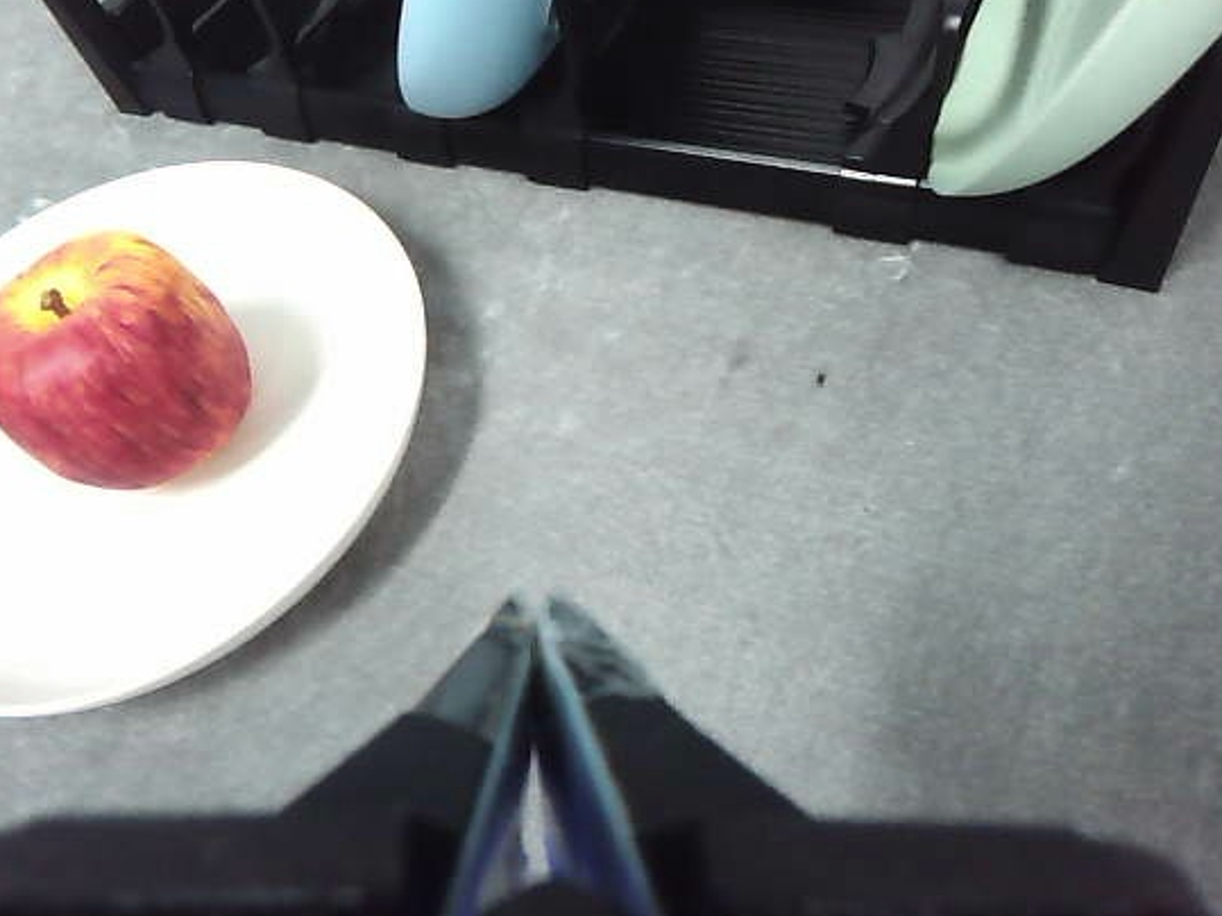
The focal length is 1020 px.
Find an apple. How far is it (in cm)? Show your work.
Position in the image: (107, 359)
Endpoints: (34, 264), (189, 471)
Apparent span = sqrt((189 - 34)^2 + (471 - 264)^2) = 259 px
Real span: about 7.3 cm
Distance from the camera = focal length * real span / apparent span = 1020 * 7.3 / 259 = 28.7 cm
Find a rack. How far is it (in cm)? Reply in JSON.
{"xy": [747, 109], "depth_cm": 35.5}
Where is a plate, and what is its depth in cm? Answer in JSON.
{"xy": [316, 411], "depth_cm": 32.5}
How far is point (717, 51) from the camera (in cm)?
37.4
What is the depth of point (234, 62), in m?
0.415
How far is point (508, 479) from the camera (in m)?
0.302
